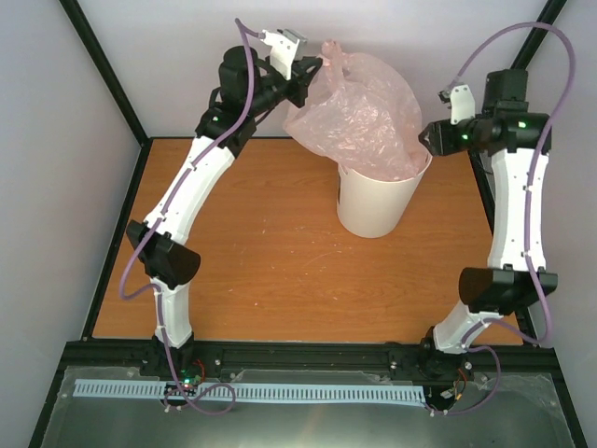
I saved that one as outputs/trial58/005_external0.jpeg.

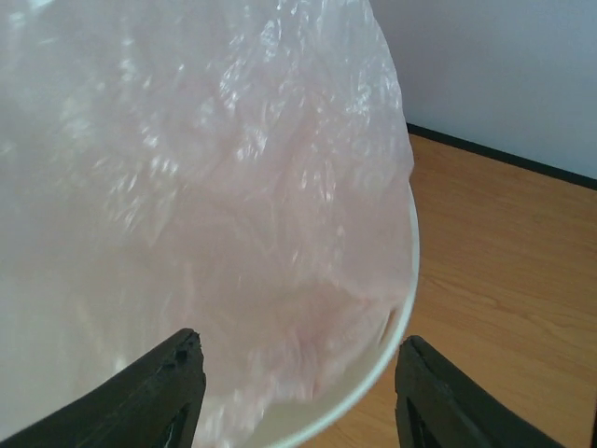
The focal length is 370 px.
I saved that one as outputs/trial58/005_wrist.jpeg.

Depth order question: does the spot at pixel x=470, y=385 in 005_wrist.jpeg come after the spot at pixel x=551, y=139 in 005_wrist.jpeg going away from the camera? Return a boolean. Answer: False
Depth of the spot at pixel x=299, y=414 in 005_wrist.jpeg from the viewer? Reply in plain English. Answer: That's 6.4 inches.
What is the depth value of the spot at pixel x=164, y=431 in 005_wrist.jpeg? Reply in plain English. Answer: It's roughly 2.9 inches from the lens.
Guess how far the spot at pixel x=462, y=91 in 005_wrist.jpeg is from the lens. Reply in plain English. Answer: About 18.0 inches.
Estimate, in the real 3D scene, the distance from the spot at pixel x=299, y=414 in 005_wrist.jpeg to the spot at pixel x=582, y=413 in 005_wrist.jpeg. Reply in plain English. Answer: roughly 15.6 inches
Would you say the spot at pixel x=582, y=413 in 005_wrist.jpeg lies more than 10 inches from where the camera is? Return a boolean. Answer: True
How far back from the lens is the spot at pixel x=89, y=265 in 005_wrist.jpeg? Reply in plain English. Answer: Approximately 9.3 inches.
